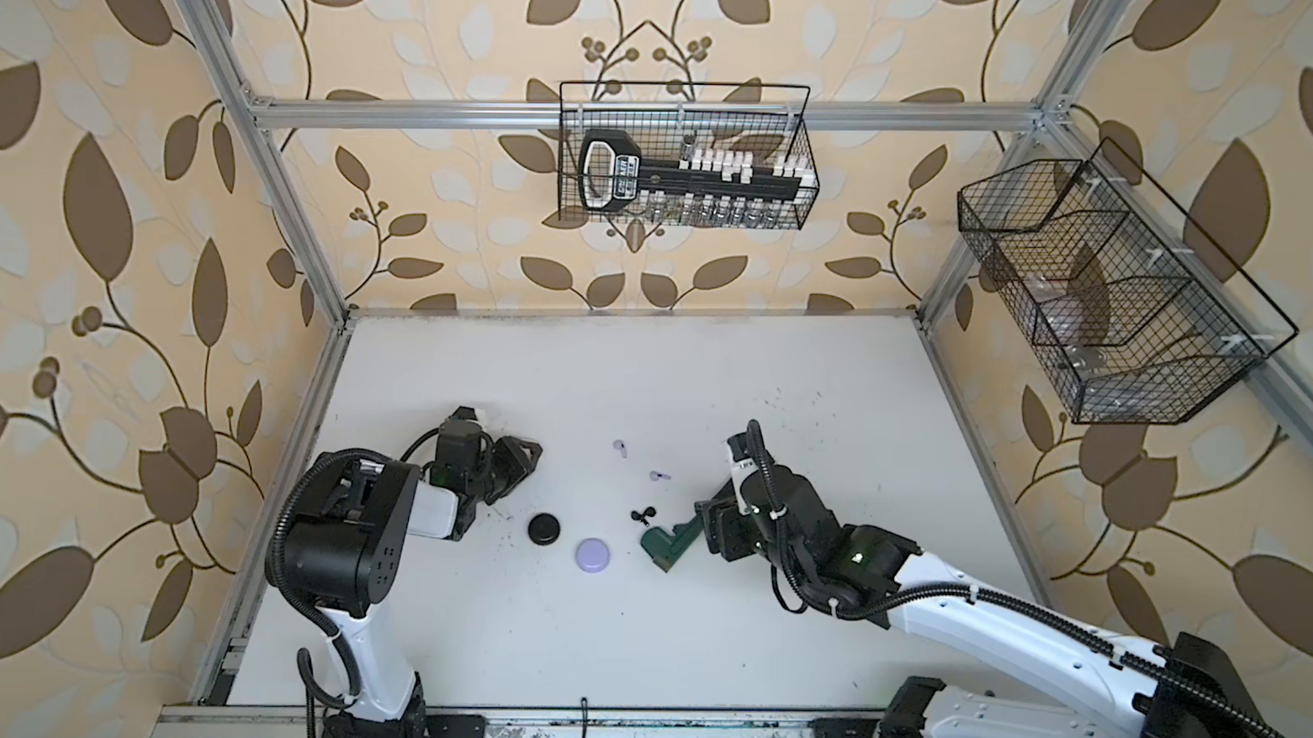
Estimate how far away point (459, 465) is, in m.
0.80
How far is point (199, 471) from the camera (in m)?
0.85
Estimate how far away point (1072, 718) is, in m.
0.52
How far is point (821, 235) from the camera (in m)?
1.13
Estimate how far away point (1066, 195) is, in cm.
85.9
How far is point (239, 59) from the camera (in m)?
0.89
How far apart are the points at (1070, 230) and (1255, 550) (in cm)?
43.8
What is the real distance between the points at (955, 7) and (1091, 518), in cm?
72.7
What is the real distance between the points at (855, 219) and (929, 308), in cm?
27.6
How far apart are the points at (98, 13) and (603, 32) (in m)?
0.60
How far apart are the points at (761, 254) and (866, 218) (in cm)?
18.7
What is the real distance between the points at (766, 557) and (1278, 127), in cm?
68.3
